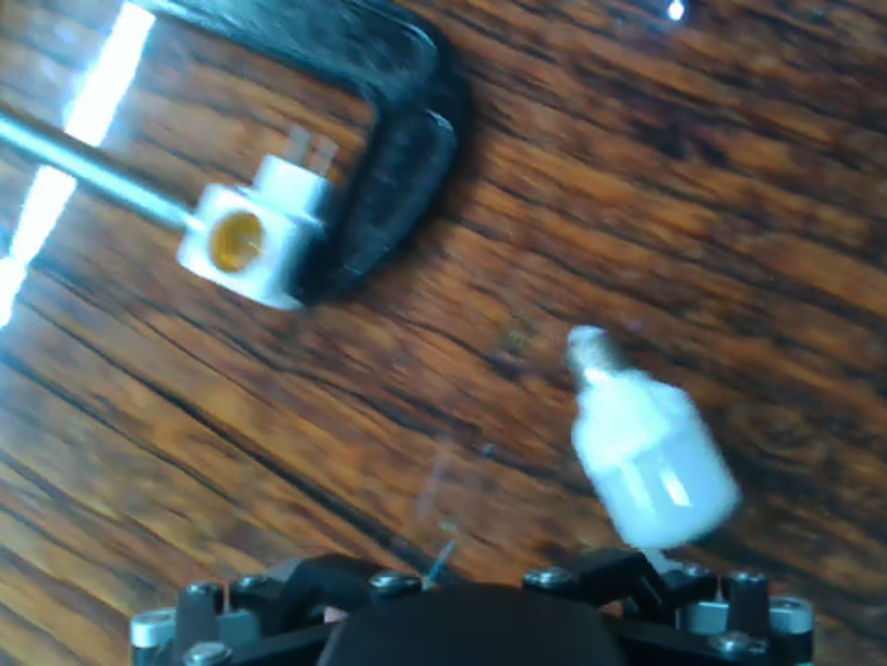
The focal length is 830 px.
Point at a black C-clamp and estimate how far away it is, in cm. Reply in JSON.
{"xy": [400, 158], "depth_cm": 36.6}
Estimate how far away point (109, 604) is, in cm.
40.7
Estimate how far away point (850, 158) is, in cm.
35.5
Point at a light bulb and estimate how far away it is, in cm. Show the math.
Pixel: (649, 454)
Edges: (582, 326), (692, 538)
Apparent span = √((692 − 582)² + (538 − 326)²) = 239 px
Actual span ≈ 9.6 cm
Distance from the camera = focal length × actual span ÷ apparent span = 830 × 9.6 ÷ 239 = 33.3 cm
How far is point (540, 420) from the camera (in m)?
0.377
